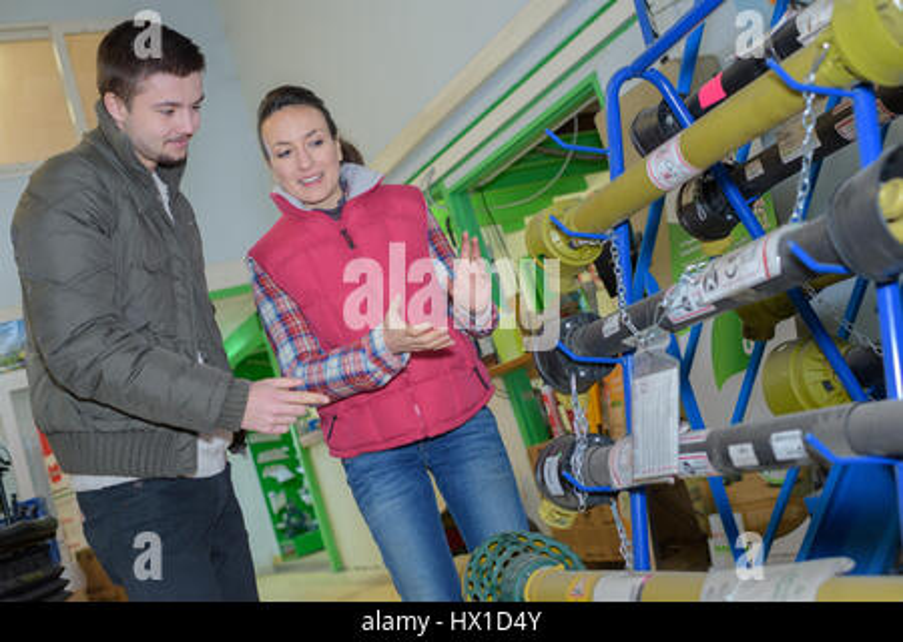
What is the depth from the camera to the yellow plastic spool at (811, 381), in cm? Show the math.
Opposite edges: (762, 396), (850, 396)
Actual size across the line of sight ≈ 15.4 cm
Size in pixels = 850 − 762 = 88 px
Focal length ≈ 870 px
Distance from the camera = focal length × actual size / size in pixels = 870 × 15.4 / 88 = 152.2 cm
